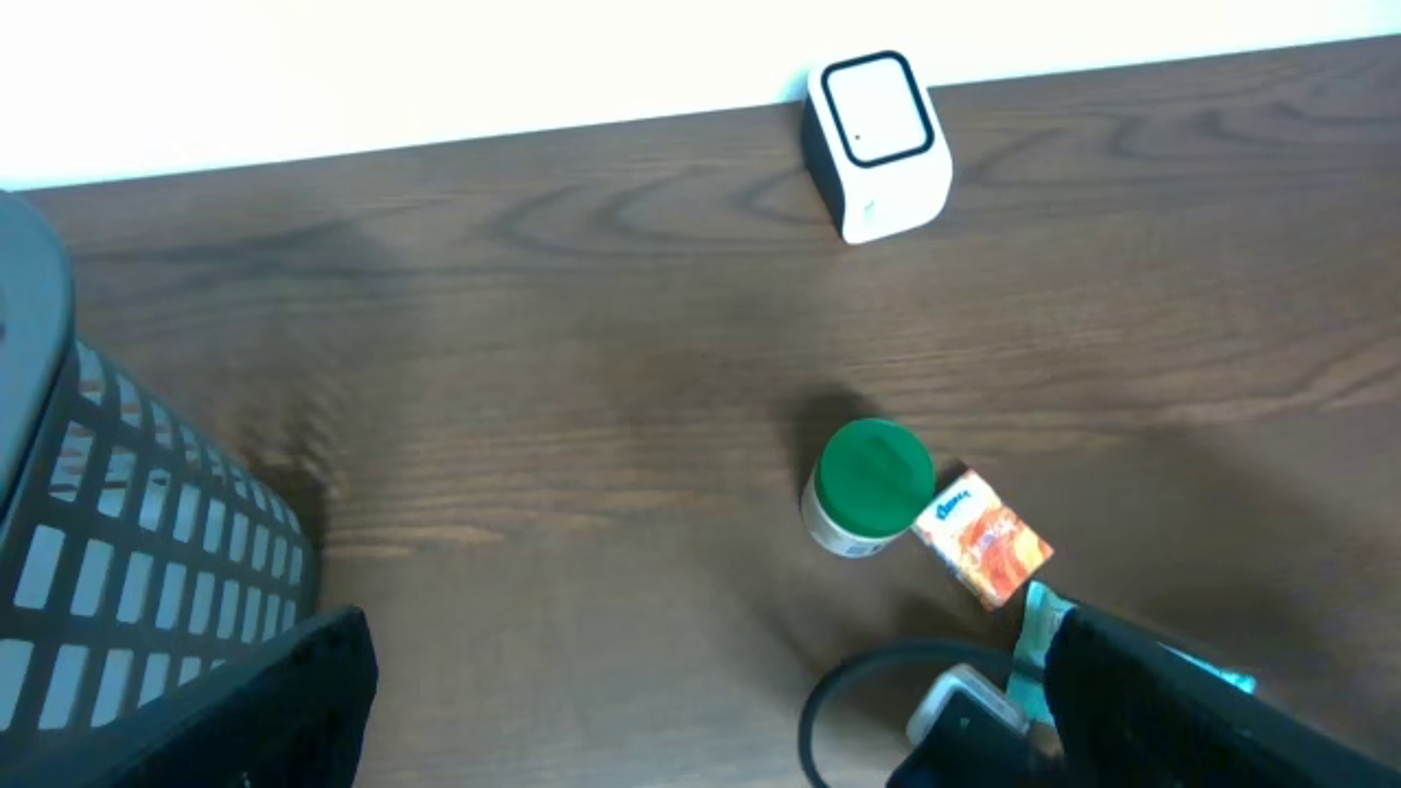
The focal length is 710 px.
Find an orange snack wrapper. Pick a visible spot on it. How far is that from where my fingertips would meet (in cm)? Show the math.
Where the fingertips would meet: pixel (698, 646), depth ~ 9.5 cm
Orange snack wrapper: pixel (975, 532), depth ~ 44.8 cm
Ahead = object depth - fingertip depth = 44.8 - 9.5 = 35.3 cm
Right of the fingertips ~ 17.1 cm
Down from the fingertips ~ 5.3 cm
Total distance = sqrt(ahead**2 + right**2 + down**2) = sqrt(35.3**2 + 17.1**2 + 5.3**2) = 39.6 cm
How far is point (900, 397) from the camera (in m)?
0.52
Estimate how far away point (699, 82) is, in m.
0.60
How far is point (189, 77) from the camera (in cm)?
52.8
